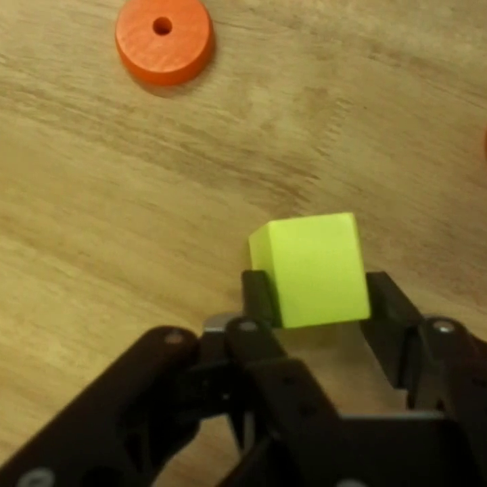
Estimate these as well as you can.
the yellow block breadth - 0.03 m
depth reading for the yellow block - 0.15 m
